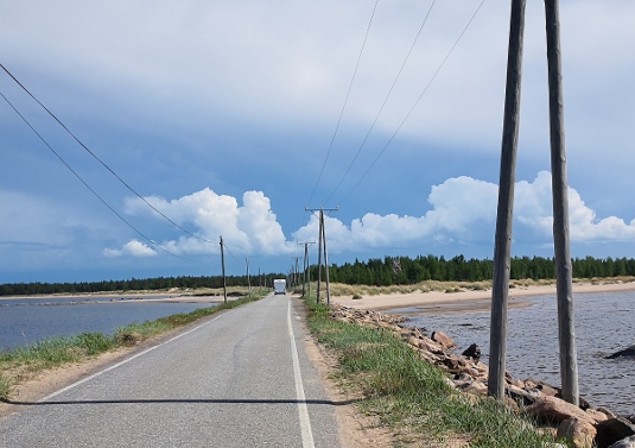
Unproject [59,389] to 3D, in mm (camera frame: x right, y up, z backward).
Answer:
(-4841, -3106, -11799)

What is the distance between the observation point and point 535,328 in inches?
1333

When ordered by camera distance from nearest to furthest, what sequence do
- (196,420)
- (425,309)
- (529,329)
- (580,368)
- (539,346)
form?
(196,420), (580,368), (539,346), (529,329), (425,309)

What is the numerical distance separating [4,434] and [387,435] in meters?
4.84

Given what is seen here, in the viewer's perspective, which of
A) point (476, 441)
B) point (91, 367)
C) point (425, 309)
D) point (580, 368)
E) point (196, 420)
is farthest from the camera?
point (425, 309)

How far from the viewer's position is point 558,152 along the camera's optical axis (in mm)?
9355

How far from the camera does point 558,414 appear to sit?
914 centimetres

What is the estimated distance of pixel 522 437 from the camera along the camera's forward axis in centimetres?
671

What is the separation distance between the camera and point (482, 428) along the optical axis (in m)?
7.36

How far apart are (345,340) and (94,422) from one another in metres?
10.9

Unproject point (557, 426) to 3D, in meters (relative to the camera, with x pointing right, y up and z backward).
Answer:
(3.51, -2.96, -9.05)

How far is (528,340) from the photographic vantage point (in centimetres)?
2837

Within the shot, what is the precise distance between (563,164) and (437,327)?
1229 inches

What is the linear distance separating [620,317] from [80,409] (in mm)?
37428

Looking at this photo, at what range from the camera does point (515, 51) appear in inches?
373

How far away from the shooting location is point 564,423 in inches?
333

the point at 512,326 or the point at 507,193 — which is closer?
the point at 507,193

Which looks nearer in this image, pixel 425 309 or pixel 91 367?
pixel 91 367

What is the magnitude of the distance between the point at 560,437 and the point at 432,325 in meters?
34.1

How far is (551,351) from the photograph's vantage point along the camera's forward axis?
959 inches

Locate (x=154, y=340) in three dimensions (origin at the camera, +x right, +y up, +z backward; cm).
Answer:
(-610, -438, -2350)

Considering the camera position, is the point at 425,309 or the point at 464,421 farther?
the point at 425,309

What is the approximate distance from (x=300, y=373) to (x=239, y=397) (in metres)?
3.06
